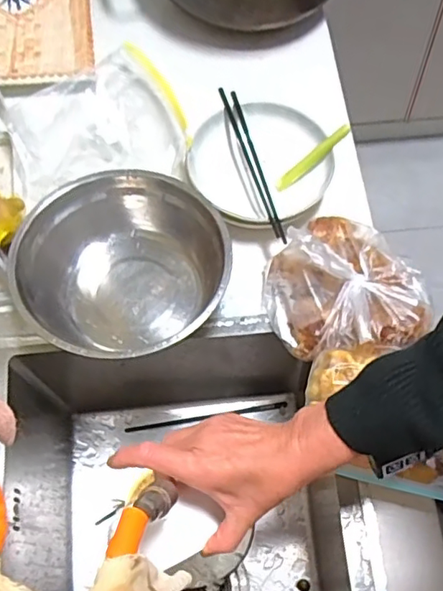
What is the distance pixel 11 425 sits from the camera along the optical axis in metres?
0.432

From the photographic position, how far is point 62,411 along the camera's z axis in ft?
2.568

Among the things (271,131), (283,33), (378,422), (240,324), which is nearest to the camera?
(378,422)

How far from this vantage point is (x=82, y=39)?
86.7 centimetres

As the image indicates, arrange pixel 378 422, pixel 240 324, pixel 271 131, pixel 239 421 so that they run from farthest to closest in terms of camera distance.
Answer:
pixel 271 131, pixel 240 324, pixel 239 421, pixel 378 422

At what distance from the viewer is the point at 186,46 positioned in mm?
903

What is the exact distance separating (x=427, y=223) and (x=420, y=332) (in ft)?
3.772

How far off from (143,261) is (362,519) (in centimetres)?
40.1

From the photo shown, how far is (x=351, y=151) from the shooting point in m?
0.727

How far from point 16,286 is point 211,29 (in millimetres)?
483

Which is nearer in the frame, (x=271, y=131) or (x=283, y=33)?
(x=271, y=131)

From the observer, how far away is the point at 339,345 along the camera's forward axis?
59.0 centimetres

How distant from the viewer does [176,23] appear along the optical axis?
90.0 centimetres

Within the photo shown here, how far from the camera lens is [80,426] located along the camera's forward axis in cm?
79.8

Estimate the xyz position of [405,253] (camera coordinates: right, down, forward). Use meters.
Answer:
(0.522, -0.108, 1.583)

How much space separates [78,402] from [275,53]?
571 mm

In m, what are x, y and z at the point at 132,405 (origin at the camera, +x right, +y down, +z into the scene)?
(-0.130, 0.168, 0.822)

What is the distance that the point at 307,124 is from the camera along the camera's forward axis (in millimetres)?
748

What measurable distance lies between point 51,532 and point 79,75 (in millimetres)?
592

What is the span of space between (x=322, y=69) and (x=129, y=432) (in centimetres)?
60.9

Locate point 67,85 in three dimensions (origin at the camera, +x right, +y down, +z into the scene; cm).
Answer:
(-19.5, -26.0, 82.7)

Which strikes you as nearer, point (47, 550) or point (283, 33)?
point (47, 550)

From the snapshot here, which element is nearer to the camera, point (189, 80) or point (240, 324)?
point (240, 324)
